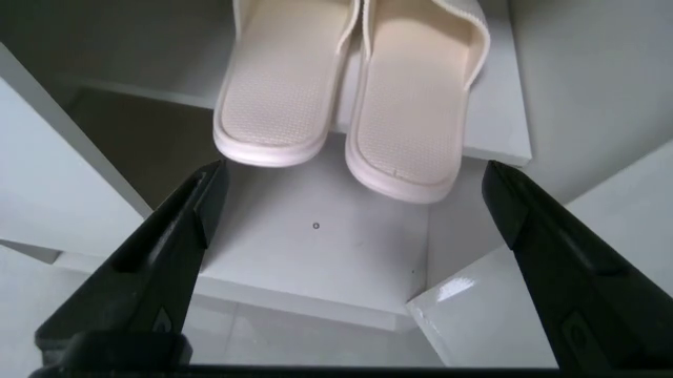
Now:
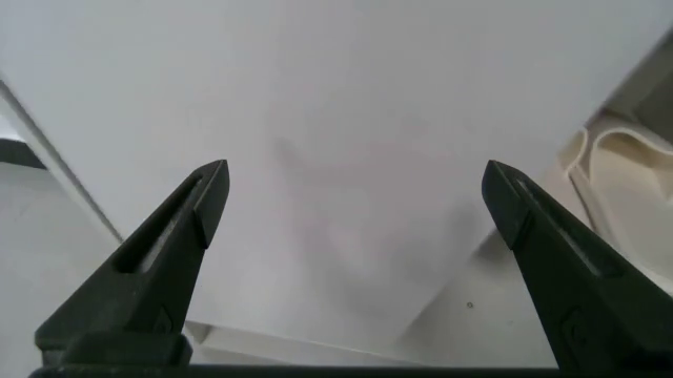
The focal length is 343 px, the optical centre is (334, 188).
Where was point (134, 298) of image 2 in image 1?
on the gripper
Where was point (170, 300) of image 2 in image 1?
on the gripper
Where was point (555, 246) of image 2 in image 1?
on the gripper
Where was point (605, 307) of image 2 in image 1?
on the gripper
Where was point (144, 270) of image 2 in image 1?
on the gripper
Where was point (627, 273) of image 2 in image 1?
on the gripper
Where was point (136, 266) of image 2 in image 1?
on the gripper
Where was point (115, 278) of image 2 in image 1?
on the gripper
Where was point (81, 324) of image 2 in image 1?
on the gripper
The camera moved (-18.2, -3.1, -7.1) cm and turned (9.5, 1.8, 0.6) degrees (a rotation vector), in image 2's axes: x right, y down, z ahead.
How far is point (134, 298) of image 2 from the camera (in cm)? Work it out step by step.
Match in image 1: it moves with the camera, so can't triangulate
Estimated depth ~ 6.7 cm
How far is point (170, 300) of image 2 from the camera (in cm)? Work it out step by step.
Match in image 1: it moves with the camera, so can't triangulate
Estimated depth ~ 8.1 cm
